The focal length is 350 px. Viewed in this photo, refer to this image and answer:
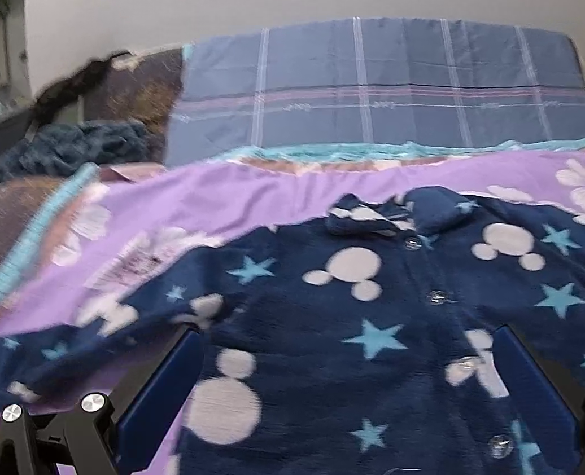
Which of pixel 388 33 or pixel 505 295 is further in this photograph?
pixel 388 33

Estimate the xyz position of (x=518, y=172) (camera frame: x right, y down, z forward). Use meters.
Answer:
(0.467, -0.137, 0.607)

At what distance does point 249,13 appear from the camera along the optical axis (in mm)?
1096

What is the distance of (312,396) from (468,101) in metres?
1.039

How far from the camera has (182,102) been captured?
39.02 inches

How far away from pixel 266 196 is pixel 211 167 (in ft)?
0.477

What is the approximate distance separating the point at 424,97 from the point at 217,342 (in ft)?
3.123

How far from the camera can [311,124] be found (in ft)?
3.111

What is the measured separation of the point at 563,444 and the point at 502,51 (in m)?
1.294

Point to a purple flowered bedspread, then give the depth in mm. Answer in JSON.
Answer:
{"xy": [253, 196], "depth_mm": 725}

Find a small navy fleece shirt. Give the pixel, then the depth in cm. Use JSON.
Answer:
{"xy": [366, 370], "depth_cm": 26.3}

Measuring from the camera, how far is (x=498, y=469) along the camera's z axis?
160mm

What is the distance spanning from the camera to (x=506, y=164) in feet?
2.094

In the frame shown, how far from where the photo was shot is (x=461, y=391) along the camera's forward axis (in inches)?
8.66

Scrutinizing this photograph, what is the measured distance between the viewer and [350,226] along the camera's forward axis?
1.396 ft

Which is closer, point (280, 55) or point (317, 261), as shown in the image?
point (317, 261)

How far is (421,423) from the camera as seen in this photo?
0.685 ft

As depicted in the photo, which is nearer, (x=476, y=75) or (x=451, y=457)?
(x=451, y=457)

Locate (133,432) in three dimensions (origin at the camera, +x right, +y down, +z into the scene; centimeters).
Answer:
(-4.2, 4.8, 7.1)
